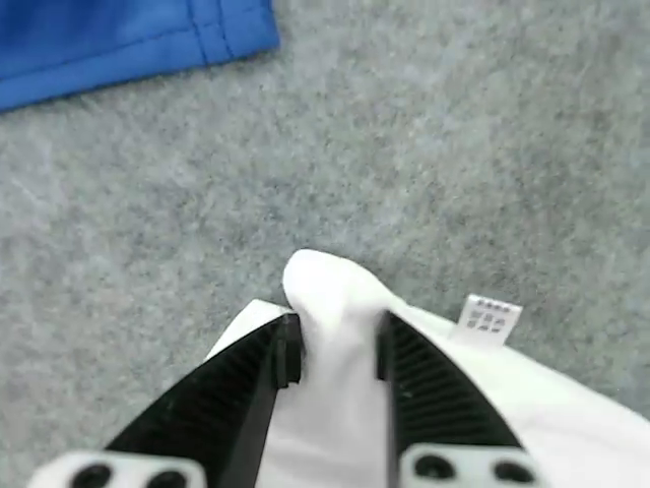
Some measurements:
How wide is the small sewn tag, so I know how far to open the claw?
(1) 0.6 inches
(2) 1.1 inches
1
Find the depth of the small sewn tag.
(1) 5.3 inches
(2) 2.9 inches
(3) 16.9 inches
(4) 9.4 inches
1
